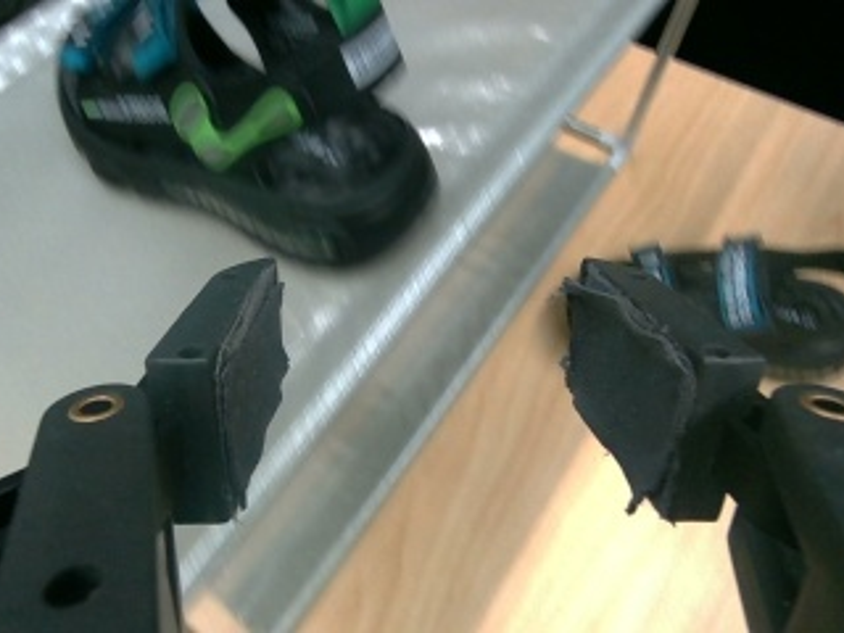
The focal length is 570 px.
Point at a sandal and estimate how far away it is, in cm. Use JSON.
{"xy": [272, 146], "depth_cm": 20.3}
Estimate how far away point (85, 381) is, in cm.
20.5
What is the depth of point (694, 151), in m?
0.479
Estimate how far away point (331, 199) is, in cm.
20.3
